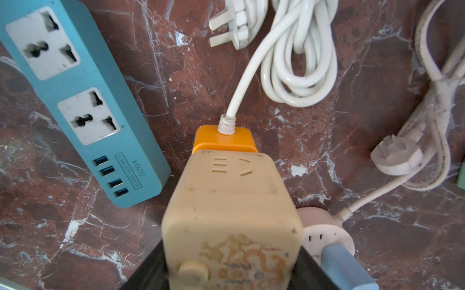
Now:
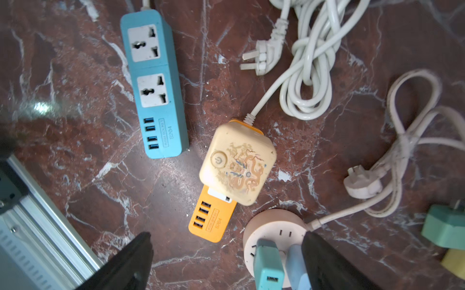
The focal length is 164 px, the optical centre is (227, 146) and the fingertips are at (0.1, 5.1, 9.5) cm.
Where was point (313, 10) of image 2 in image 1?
out of view
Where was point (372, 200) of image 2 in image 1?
[412, 173]
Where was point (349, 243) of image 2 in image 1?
[381, 217]
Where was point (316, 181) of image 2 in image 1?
[337, 164]
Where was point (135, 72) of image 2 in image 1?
[50, 97]
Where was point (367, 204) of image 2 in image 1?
[405, 178]
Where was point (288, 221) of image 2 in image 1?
[315, 224]
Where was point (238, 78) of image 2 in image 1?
[212, 60]
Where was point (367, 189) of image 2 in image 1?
[408, 164]
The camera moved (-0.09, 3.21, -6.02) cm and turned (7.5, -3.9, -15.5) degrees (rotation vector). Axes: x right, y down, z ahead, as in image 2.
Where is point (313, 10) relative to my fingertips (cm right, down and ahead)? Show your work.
Match in image 1: out of view, so can't triangulate
Depth by eye ≈ 18.6 cm
Right of the camera ≈ 9.9 cm
Down from the camera ≈ -14.4 cm
Offset = (right, down, depth) - fingertips = (9.9, -14.4, 18.6) - (0.1, 5.1, 9.5) = (9.8, -19.5, 9.1) cm
Is that point where the fingertips would close? no
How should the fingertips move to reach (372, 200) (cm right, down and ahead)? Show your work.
Match in image 1: (412, 173)
Lens distortion: small
With the camera's turn undone = (412, 173) rotated by (-7.5, 3.9, 15.5) degrees = (431, 257)
Disparity in x = 431 - 372 = 59 px
Pixels from centre = 431 - 227 = 204 px
Depth = (focal length × move right - pixels from centre × move ahead) / disparity = (164 × (-0.09) - 204 × (-6.02)) / 59 = (-14.76 - (-1228.08)) / 59 = 1213.32 / 59 = 20.6 cm
Right of the camera ≈ 18.3 cm
Down from the camera ≈ 6.4 cm
Offset = (right, down, depth) - fingertips = (18.3, 6.4, 20.6) - (0.1, 5.1, 9.5) = (18.2, 1.3, 11.1) cm
Is that point where the fingertips would close? no
